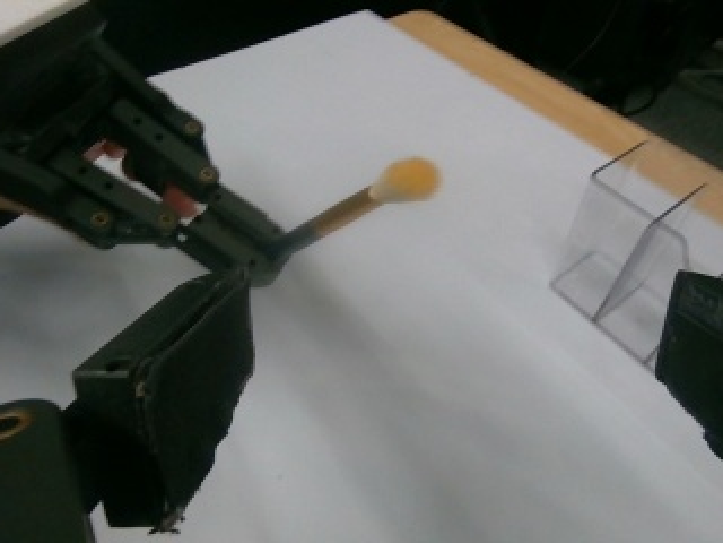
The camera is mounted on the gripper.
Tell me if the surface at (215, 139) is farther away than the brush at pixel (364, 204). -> Yes
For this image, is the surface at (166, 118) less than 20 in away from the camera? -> Yes
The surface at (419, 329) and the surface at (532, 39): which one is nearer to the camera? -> The surface at (419, 329) is nearer.
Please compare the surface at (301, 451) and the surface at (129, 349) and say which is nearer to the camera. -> The surface at (129, 349) is the nearer one.
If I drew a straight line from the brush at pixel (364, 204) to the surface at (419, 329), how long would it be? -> Best guess: 7.9 in.
